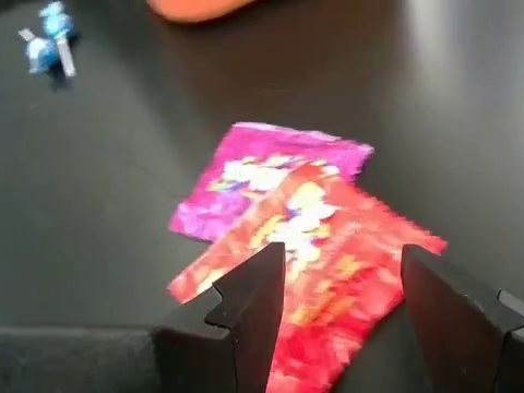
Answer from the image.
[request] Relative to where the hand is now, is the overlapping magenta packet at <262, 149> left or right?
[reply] left
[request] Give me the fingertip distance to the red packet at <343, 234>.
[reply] about 3.6 cm
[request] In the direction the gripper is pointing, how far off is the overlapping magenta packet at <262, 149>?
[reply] about 9.0 cm
